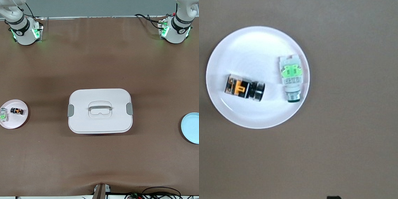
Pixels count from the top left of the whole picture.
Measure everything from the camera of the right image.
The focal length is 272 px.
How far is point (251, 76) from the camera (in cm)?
49.0
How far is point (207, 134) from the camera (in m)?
0.52
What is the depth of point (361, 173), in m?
0.55
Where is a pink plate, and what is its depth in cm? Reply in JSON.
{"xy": [249, 50], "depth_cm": 47.7}
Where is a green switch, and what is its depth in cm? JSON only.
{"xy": [290, 78], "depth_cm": 46.9}
